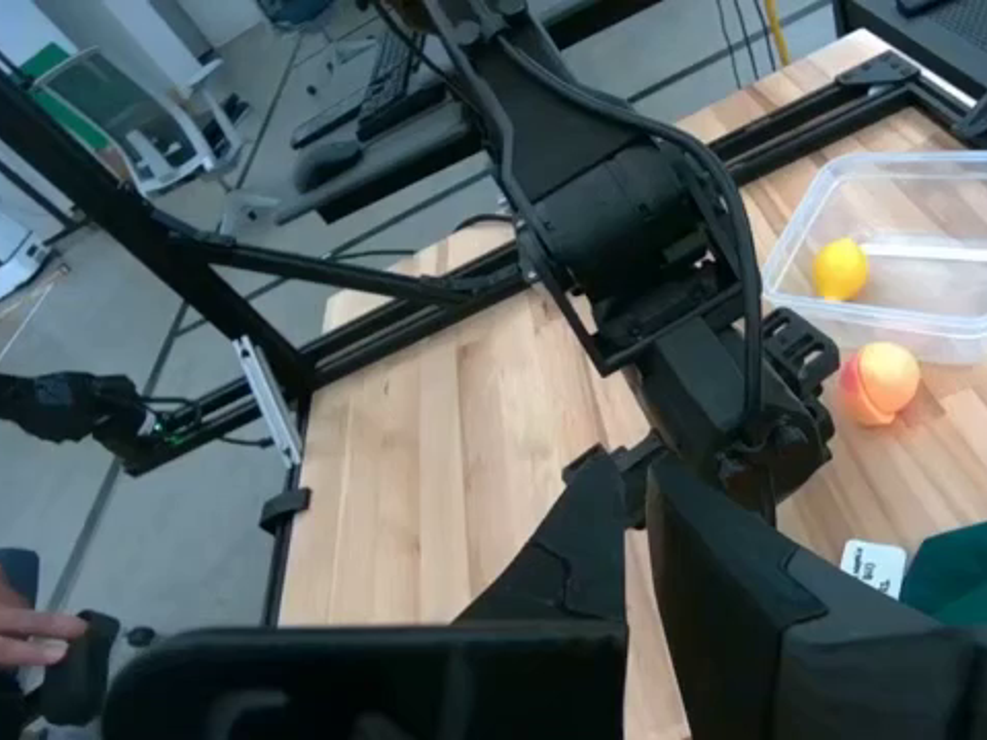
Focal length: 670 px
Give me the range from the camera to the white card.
about 407mm
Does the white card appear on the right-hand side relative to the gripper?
yes
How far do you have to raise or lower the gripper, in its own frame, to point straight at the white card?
down: 196mm
